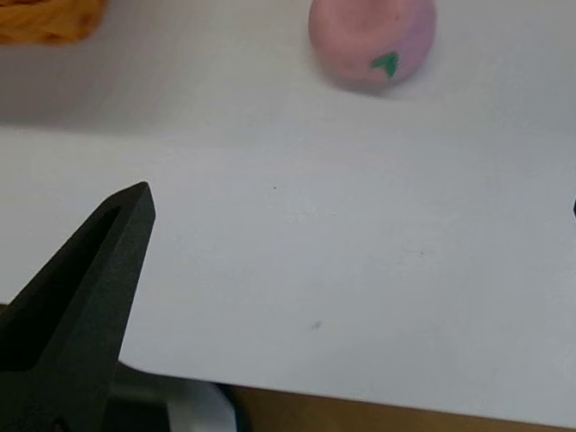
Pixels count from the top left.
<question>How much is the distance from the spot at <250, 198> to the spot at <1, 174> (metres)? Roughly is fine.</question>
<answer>Roughly 0.15 m.</answer>
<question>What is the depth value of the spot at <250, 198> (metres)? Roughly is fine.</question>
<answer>Close to 0.34 m.</answer>
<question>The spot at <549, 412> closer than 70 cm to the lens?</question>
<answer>yes</answer>
